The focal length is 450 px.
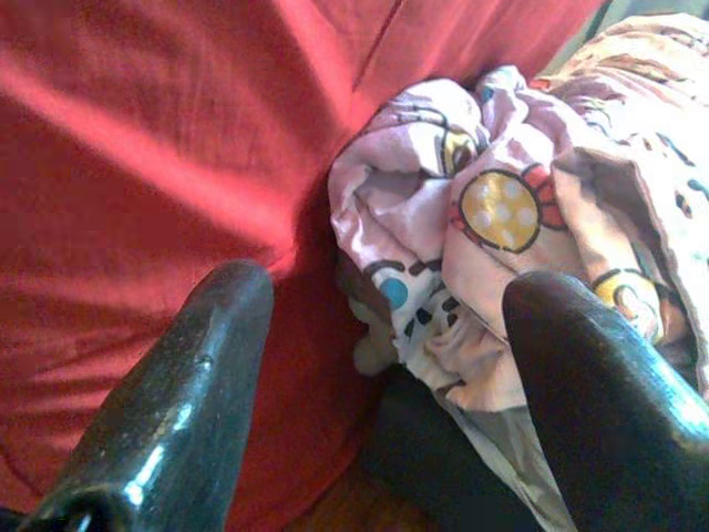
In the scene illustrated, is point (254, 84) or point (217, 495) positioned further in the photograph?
point (254, 84)

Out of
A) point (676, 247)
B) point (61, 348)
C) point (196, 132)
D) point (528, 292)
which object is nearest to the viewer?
point (528, 292)

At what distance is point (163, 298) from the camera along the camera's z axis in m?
0.262

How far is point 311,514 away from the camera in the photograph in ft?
2.040

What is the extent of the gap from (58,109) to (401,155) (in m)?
0.279

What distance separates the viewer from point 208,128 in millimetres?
205

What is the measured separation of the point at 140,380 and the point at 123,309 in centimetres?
20.6

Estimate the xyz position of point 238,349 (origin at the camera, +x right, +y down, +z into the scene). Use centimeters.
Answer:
(-1.9, 1.4, 7.6)

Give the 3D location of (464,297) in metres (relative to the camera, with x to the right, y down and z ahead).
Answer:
(0.088, 0.026, 0.352)

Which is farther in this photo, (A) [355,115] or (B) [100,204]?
(A) [355,115]

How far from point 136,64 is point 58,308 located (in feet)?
0.415

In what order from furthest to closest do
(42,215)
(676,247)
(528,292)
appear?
(676,247) → (42,215) → (528,292)

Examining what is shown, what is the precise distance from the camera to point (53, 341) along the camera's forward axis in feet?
0.753

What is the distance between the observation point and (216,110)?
20.1cm

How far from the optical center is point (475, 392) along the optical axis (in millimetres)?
364

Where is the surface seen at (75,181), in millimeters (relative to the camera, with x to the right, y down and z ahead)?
(-104, -31, 168)

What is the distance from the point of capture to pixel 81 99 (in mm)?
150

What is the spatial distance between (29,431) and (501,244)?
342mm

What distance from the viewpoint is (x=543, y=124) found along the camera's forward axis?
17.31 inches

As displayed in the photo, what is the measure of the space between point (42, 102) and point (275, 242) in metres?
0.201

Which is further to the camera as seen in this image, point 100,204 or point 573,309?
point 100,204

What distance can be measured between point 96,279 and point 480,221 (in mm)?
266

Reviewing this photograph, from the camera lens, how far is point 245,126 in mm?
227
